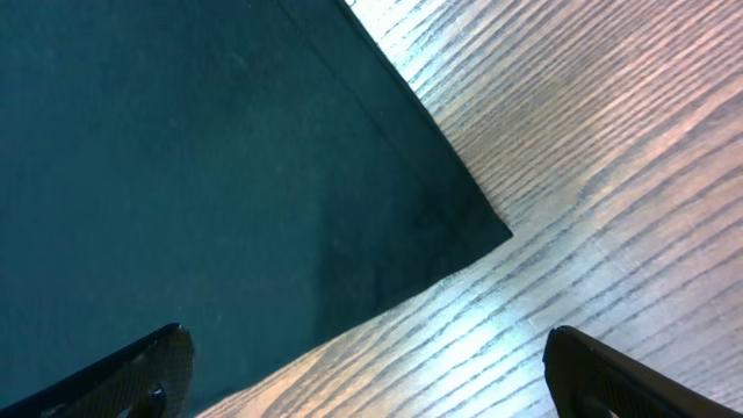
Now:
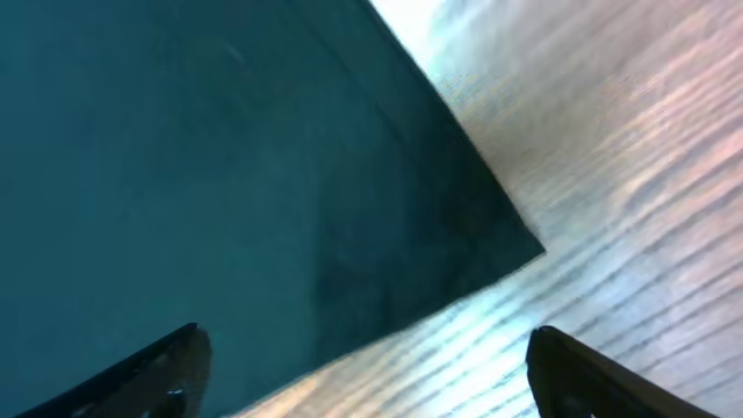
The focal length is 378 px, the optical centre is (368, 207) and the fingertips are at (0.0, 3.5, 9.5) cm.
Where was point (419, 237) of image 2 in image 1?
[406, 225]
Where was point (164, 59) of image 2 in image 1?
[172, 63]
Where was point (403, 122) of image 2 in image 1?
[387, 124]
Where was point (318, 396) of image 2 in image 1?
[316, 371]
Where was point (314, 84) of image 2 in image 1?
[309, 88]
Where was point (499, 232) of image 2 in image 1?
[473, 220]
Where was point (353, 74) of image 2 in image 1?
[343, 80]
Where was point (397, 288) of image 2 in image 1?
[386, 271]
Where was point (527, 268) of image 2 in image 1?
[497, 251]
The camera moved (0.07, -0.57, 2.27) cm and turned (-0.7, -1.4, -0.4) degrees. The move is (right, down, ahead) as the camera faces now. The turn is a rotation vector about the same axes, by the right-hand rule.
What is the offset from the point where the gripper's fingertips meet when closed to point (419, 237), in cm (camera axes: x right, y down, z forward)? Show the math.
Same point in image 1: (406, 225)
Lens distortion: small
Without the rotation = (406, 225) rotated by (0.7, 1.4, 0.4) degrees = (415, 221)
Disparity in y = 221 − 237 = -16 px
Pixels from centre = 221 − 207 = 14 px
Depth = (focal length × move down − pixels from centre × move ahead) ÷ disparity = (378 × (-0.57) − 14 × 2.27) ÷ (-16) = (-215.46 − 31.78) ÷ (-16) = -247.24 ÷ (-16) = 15.5 cm
Right of the camera = (x − centre x) × depth ÷ focal length = (419 − 368) × 15.5 ÷ 378 = 2.1 cm
Down from the camera = (y − centre y) × depth ÷ focal length = (237 − 207) × 15.5 ÷ 378 = 1.2 cm
Offset = (right, down, depth) − fingertips = (2.1, 1.2, 15.5) − (0.0, 3.5, 9.5) = (2.1, -2.3, 6.0) cm
Between the fingers? no
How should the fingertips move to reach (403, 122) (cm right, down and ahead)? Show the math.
Same point in image 1: (387, 124)
Lens distortion: small
Without the rotation = (387, 124) rotated by (0.7, 1.4, 0.4) degrees = (397, 119)
Disparity in x = 397 − 403 = -6 px, too small to triangulate
Depth ≈ 14.4 cm
Right of the camera = (x − centre x) × depth ÷ focal length = (403 − 368) × 14.4 ÷ 378 = 1.3 cm
Down from the camera = (y − centre y) × depth ÷ focal length = (122 − 207) × 14.4 ÷ 378 = -3.2 cm
Offset = (right, down, depth) − fingertips = (1.3, -3.2, 14.4) − (0.0, 3.5, 9.5) = (1.3, -6.7, 4.9) cm
Between the fingers? no
